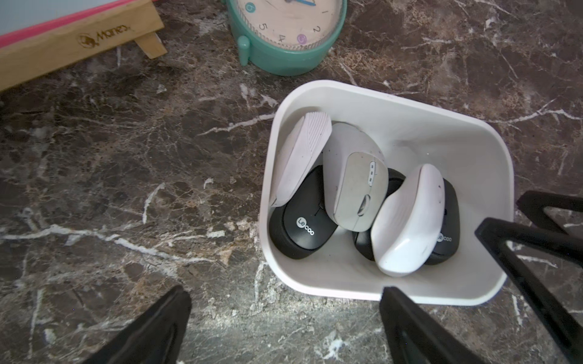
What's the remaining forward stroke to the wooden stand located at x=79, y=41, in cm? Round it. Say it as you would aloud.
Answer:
Twelve centimetres
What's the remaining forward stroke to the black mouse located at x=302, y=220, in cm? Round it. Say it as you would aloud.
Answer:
Nine centimetres
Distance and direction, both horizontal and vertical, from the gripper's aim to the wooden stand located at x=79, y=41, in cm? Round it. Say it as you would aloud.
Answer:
Left by fifteen centimetres / up by eleven centimetres
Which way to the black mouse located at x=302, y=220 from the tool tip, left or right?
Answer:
Right
